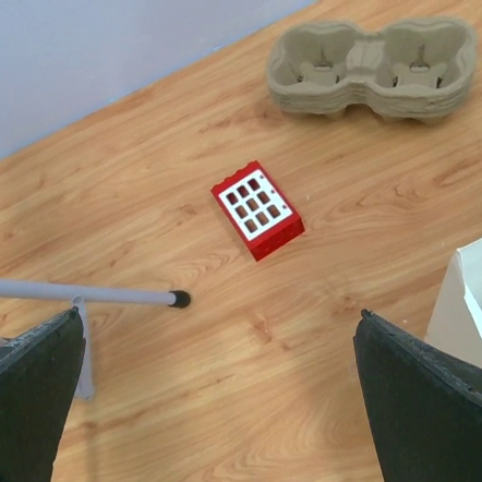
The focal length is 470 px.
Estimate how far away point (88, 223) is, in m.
0.622
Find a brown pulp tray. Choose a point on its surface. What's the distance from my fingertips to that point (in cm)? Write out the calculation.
Where the fingertips would meet: pixel (218, 321), depth ≈ 14.9 cm
Brown pulp tray: pixel (399, 70), depth ≈ 52.4 cm
Ahead = object depth - fingertip depth = 52.4 - 14.9 = 37.5 cm
Right of the fingertips ≈ 19.8 cm
Down from the fingertips ≈ -23.6 cm
Total distance = √(ahead² + right² + down²) = √(37.5² + 19.8² + (-23.6)²) = 48.5 cm
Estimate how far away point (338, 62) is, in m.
0.549
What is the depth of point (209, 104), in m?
0.640
